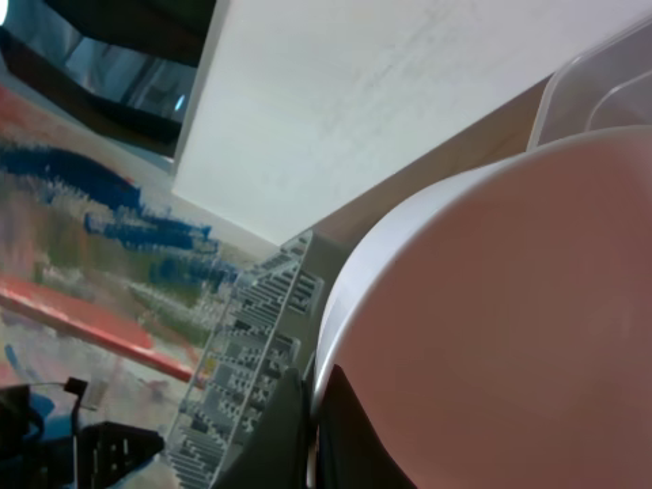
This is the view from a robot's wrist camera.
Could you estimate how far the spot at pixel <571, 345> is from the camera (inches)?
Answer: It's 5.4 in away.
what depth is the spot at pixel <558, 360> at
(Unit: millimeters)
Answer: I'd say 138 mm.
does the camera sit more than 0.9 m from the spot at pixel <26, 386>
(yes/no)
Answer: No.
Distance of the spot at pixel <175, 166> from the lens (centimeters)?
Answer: I'd say 108.4 cm.
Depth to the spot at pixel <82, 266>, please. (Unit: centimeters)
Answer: It's about 109.6 cm away.
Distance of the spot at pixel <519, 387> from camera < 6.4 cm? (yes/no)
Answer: No.
